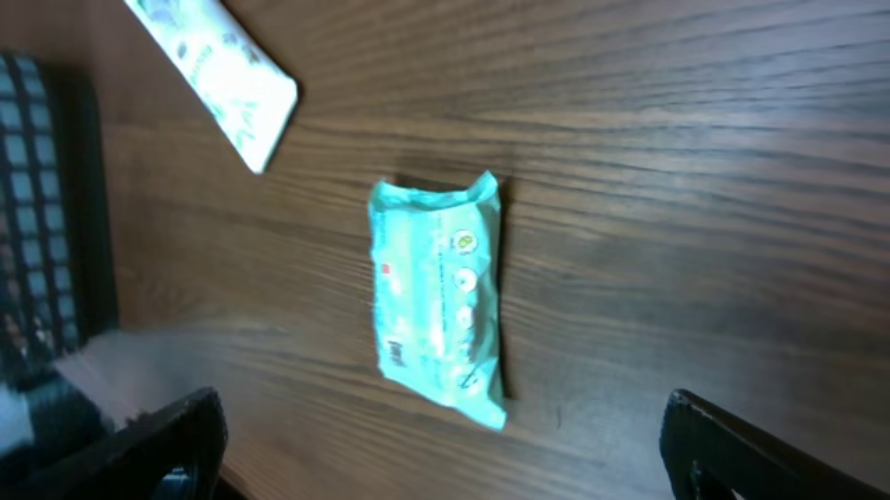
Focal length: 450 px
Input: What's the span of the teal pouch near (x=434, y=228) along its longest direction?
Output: About 11.4cm
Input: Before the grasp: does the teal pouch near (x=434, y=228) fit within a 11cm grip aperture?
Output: Yes
